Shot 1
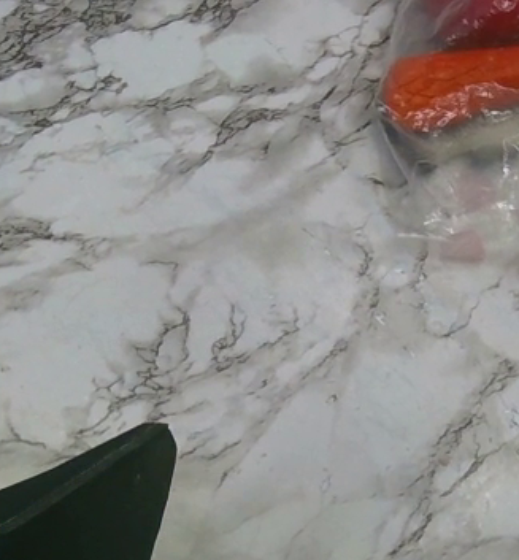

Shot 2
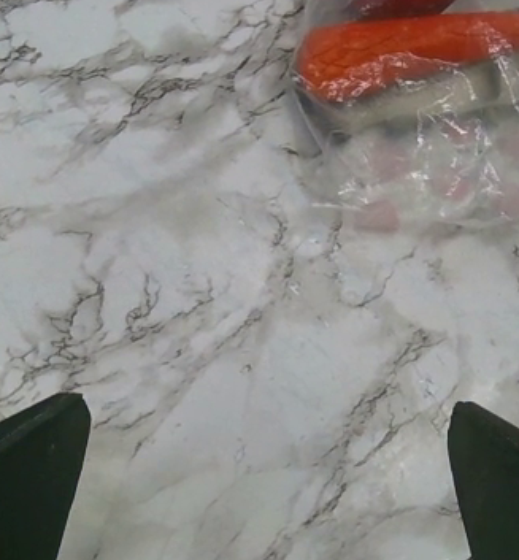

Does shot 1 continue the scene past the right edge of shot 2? No
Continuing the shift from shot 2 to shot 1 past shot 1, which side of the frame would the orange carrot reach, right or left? Right
